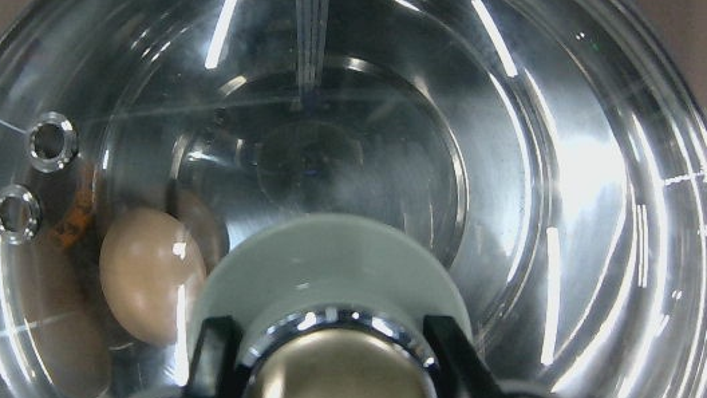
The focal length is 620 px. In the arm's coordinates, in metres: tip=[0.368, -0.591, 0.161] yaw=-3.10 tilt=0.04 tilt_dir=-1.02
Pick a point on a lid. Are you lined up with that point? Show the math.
Lid: pixel (383, 50)
Where the gripper would land: (327, 351)
Offset right in the picture ≈ 0.031 m
Offset up in the picture ≈ 0.081 m
Picture right, in the arm's axes = (cos(yaw), sin(yaw)) = (cos(-3.10), sin(-3.10)) = (-0.999, -0.042)
Picture up, in the arm's axes = (-sin(yaw), cos(yaw)) = (0.042, -0.999)
Move = offset right · picture right + offset up · picture up = 0.031 · (-0.999, -0.042) + 0.081 · (0.042, -0.999) = (-0.028, -0.082) m
New position = tip + move = (0.368, -0.591) + (-0.028, -0.082) = (0.340, -0.673) m
Distance to move = √((-0.028)² + (-0.082)²) = 0.087 m
Lined up (within 0.02 m)? 0.087 ≥ 0.02, so no
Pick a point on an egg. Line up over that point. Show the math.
Egg: pixel (151, 261)
Where the gripper would land: (327, 351)
Offset right in the picture ≈ -0.065 m
Offset up in the picture ≈ -0.001 m
Picture right, in the arm's axes = (cos(yaw), sin(yaw)) = (cos(-3.10), sin(-3.10)) = (-0.999, -0.042)
Picture up, in the arm's axes = (-sin(yaw), cos(yaw)) = (0.042, -0.999)
Move = offset right · picture right + offset up · picture up = -0.065 · (-0.999, -0.042) + (-0.001) · (0.042, -0.999) = (0.065, 0.004) m
New position = tip + move = (0.368, -0.591) + (0.065, 0.004) = (0.433, -0.587) m
Distance to move = √(0.065² + 0.004²) = 0.065 m
Already lined up (within 0.02 m)? 0.065 ≥ 0.02, so no
